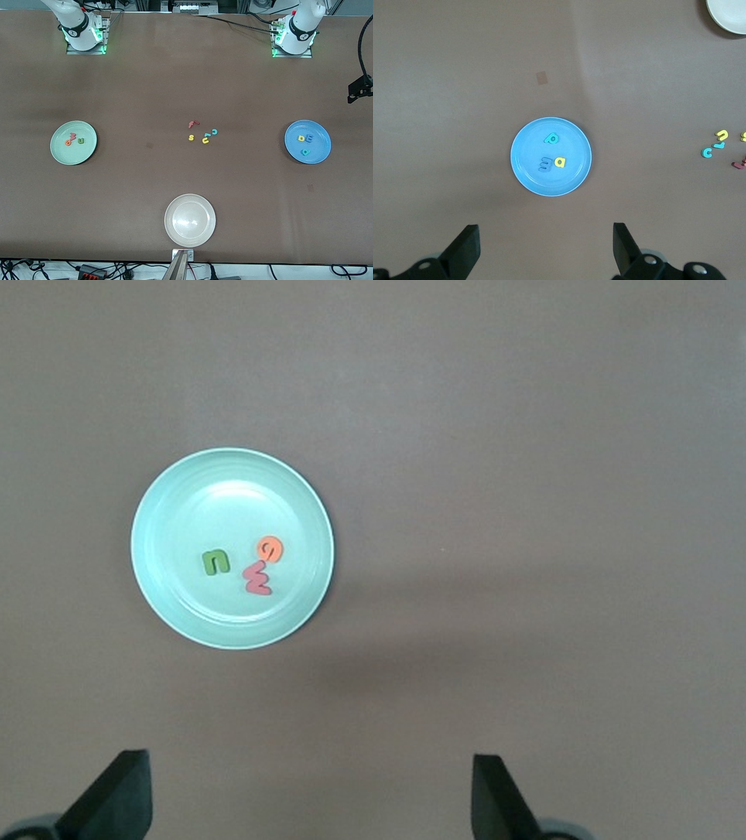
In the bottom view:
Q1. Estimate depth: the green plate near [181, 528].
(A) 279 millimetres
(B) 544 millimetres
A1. B

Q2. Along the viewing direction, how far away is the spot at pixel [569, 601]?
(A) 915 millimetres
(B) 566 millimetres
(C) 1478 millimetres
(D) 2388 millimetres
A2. B

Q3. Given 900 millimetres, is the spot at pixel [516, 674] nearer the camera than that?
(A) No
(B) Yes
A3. B

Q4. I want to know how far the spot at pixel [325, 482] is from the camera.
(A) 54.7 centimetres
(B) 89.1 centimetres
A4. A

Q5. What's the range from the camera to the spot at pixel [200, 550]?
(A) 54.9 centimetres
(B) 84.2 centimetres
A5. A

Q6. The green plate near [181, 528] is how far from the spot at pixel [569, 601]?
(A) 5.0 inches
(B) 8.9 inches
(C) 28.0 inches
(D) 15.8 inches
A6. D

